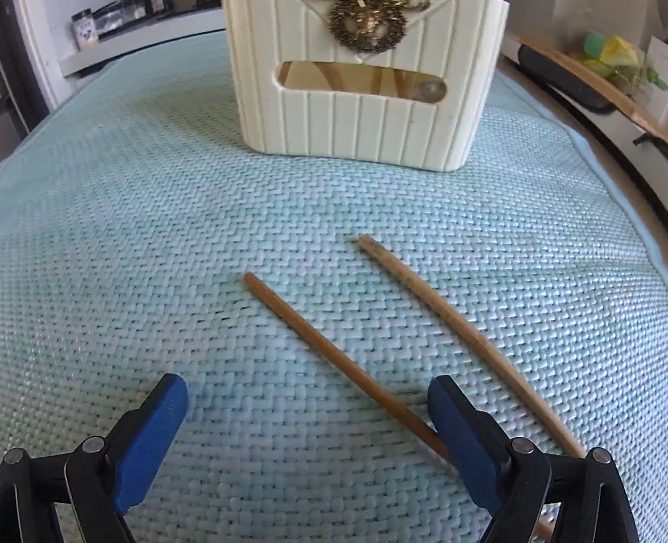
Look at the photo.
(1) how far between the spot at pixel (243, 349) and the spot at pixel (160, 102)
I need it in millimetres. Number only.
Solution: 301
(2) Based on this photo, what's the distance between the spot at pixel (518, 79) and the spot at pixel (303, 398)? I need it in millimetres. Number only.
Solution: 605
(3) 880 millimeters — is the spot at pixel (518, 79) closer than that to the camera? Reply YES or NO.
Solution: YES
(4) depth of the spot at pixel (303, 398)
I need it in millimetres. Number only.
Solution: 109
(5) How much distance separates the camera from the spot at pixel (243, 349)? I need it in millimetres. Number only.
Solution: 118
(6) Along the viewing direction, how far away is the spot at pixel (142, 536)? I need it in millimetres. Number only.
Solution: 69
